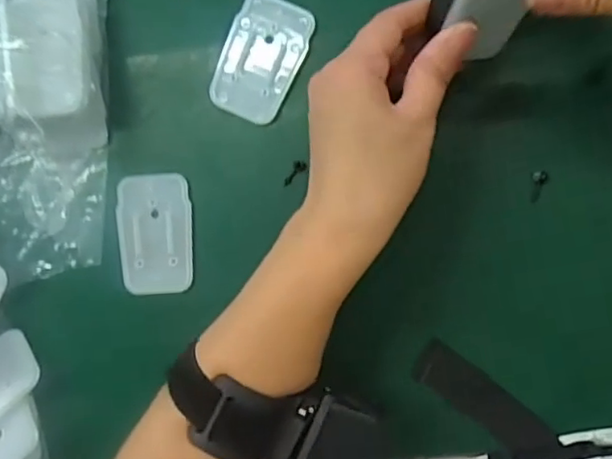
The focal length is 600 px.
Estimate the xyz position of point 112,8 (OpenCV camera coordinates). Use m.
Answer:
(-0.112, -0.129, 0.356)

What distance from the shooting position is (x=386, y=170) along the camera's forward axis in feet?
0.860

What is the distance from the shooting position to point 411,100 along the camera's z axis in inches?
10.43

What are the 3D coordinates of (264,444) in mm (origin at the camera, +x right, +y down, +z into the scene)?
(-19, 101, 285)

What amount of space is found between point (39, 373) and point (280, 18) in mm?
250

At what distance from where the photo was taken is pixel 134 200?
14.34 inches

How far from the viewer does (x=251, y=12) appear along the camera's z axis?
1.130 ft

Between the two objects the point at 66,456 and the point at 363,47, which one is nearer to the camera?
the point at 363,47

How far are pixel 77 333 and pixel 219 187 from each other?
121 mm

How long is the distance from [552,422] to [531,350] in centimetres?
4.4

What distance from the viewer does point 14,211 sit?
377 millimetres

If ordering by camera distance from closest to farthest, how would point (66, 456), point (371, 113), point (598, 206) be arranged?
point (371, 113) → point (598, 206) → point (66, 456)

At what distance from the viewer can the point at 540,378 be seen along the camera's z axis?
35.5 cm

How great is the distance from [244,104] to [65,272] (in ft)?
0.485

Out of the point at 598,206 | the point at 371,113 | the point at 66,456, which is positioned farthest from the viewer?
the point at 66,456

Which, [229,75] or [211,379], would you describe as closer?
[211,379]

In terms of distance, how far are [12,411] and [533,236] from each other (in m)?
0.324

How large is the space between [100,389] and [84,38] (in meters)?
0.205

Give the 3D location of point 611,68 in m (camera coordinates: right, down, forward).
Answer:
(0.167, -0.088, 0.312)

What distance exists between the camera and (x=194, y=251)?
1.182 feet

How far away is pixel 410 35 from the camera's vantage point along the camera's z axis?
0.281 metres

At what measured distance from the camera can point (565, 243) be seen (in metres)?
0.347

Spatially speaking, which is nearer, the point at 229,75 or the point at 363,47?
the point at 363,47
